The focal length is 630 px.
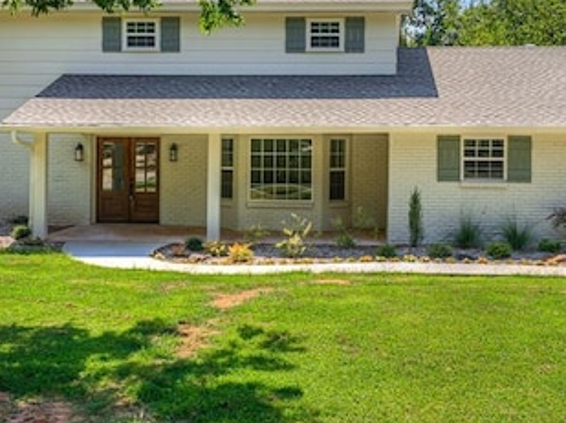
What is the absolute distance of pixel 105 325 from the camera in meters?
7.84

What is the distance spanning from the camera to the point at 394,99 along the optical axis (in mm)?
13754

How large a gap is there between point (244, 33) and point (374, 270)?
23.6 feet

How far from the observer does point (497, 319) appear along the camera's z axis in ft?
25.3

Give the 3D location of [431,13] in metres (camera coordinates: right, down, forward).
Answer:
(9.03, -12.02, 36.95)

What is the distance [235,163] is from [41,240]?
15.0 ft

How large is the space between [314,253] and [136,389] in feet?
22.2

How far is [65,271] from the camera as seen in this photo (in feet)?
35.2

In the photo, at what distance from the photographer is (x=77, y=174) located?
51.9 ft

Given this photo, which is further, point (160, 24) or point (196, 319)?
point (160, 24)

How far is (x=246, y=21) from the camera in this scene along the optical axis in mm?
14721

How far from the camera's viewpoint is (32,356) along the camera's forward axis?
6.78 metres

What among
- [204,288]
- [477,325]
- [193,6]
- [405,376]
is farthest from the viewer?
[193,6]

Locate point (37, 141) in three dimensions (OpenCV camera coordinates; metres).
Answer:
(-5.06, -1.48, 13.34)

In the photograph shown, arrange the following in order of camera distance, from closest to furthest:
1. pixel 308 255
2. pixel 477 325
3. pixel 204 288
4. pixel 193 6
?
pixel 477 325 < pixel 204 288 < pixel 308 255 < pixel 193 6

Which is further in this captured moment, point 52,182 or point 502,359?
point 52,182

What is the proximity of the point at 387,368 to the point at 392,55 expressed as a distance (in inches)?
409

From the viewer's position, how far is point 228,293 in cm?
930

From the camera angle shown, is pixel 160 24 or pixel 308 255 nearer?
pixel 308 255

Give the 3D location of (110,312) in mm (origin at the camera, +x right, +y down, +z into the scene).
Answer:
(-2170, 1244, 8396)

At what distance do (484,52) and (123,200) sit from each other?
10295 mm

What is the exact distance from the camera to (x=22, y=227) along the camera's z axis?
13.6 metres

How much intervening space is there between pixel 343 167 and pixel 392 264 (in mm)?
4536
